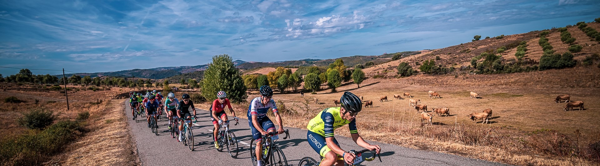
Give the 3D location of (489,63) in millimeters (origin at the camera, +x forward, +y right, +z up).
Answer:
(59281, 42885, 4483)

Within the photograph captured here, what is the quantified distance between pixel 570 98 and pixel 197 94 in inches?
1811

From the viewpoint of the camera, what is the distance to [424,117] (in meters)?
22.3

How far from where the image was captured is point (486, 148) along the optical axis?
6.90m

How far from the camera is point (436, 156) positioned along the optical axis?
6.54 metres

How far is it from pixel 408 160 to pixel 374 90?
187 ft

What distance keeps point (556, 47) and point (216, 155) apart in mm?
84132

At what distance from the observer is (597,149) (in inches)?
233

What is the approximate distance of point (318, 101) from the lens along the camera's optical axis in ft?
149

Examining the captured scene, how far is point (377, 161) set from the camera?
6.41 m

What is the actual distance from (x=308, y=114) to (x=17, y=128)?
2534 centimetres

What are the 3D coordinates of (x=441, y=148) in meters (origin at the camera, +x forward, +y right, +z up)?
(7.18, 3.87, -1.78)

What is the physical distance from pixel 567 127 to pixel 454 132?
1565 centimetres

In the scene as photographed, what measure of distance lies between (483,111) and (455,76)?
34.6 m

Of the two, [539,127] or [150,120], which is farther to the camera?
[539,127]

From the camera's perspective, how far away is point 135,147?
9531 millimetres

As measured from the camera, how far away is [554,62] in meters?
45.2

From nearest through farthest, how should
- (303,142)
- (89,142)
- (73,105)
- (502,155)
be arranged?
(502,155) → (303,142) → (89,142) → (73,105)

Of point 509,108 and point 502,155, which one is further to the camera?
point 509,108

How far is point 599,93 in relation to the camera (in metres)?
28.5

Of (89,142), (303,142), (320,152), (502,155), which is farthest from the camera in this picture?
(89,142)

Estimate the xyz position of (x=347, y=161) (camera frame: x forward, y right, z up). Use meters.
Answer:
(3.03, 0.55, -0.91)

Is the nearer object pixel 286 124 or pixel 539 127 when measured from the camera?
pixel 286 124
